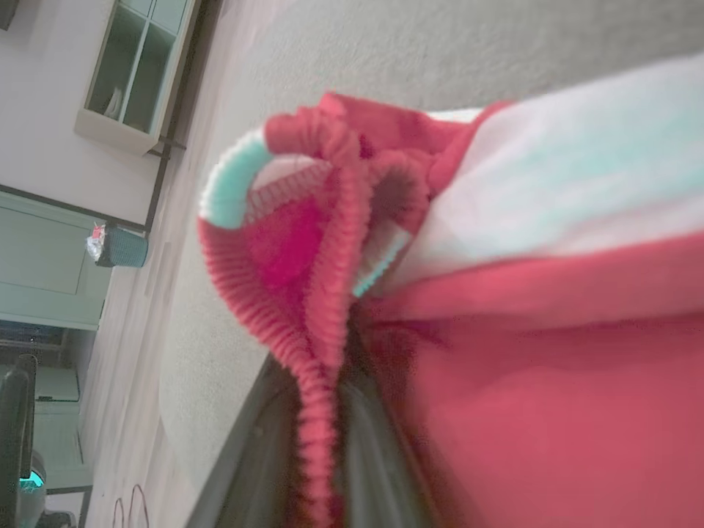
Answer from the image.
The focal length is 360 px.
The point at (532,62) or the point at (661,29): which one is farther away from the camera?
the point at (532,62)
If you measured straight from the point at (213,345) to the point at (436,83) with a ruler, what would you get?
about 26.3 cm
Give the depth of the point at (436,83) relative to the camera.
about 16.9 cm
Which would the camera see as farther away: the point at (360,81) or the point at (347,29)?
the point at (347,29)
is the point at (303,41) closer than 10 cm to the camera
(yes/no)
no
